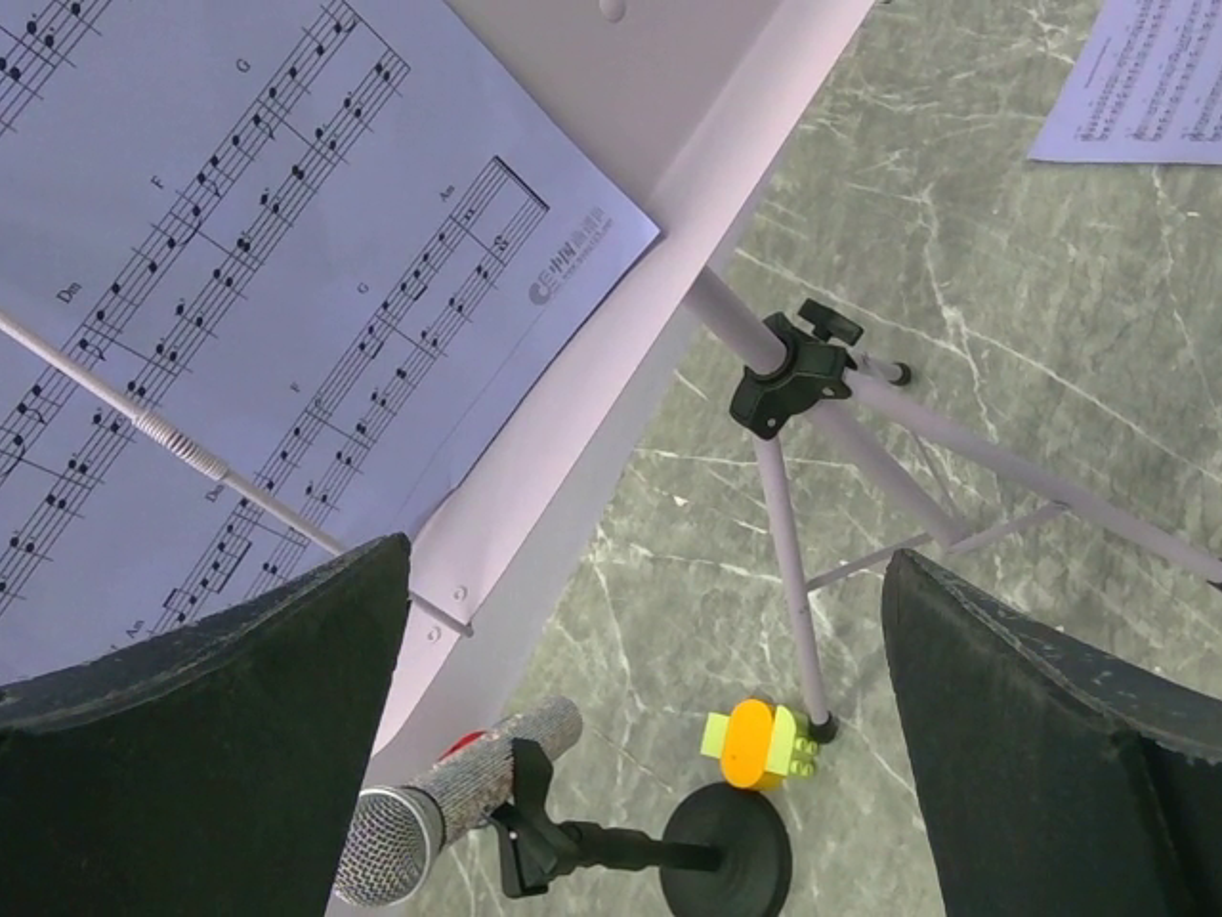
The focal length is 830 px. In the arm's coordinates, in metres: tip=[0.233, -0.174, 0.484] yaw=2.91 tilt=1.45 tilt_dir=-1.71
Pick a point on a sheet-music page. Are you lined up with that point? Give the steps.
Sheet-music page: pixel (254, 190)
Where the gripper would land if it went straight down: (1128, 835)
Error right in the picture ≈ -0.076 m
Error up in the picture ≈ 0.092 m
Picture right, in the arm's axes = (cos(yaw), sin(yaw)) = (cos(2.91), sin(2.91)) = (-0.973, 0.230)
Picture up, in the arm's axes = (-sin(yaw), cos(yaw)) = (-0.230, -0.973)
Move = error right · picture right + error up · picture up = -0.076 · (-0.973, 0.230) + 0.092 · (-0.230, -0.973) = (0.053, -0.107) m
New position = tip + move = (0.233, -0.174) + (0.053, -0.107) = (0.286, -0.281) m
Length of the move = √(0.053² + (-0.107)²) = 0.119 m
Lined up (within 0.02 m)? 0.119 ≥ 0.02, so no
